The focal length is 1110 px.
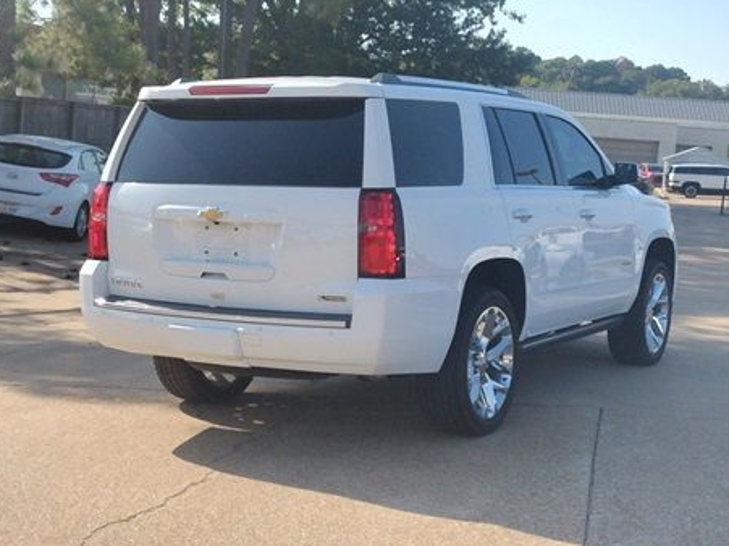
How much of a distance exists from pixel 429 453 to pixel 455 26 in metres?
31.0

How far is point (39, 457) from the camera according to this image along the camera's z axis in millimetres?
6049

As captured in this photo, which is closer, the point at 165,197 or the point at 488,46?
the point at 165,197

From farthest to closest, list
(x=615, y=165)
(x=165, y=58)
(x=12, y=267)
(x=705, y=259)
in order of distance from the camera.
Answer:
(x=165, y=58) → (x=705, y=259) → (x=12, y=267) → (x=615, y=165)

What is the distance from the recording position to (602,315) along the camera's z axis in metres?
8.04

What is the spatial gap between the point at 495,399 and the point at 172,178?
2274 millimetres

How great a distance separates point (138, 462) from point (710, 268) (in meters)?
14.0

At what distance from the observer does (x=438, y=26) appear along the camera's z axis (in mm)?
35231

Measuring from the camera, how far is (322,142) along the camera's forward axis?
5.87 meters

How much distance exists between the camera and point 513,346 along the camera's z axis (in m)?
6.71

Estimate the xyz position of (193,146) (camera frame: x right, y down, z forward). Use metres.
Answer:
(-0.95, -0.70, 6.21)

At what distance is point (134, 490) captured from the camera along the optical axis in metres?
5.53

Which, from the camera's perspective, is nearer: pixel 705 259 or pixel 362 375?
pixel 362 375

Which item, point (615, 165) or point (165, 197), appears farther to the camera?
point (615, 165)

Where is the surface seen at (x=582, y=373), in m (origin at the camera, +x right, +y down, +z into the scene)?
(1.69, 0.78, 8.49)

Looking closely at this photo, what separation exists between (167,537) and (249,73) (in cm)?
2683

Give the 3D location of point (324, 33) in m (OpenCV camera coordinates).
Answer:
(-1.18, -7.05, 32.80)

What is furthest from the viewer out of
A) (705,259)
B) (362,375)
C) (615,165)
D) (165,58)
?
(165,58)

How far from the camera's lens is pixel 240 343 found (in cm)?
578

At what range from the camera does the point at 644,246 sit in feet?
28.3

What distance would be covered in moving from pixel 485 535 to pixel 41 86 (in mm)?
18818

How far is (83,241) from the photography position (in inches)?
726

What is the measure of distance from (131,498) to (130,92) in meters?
25.0
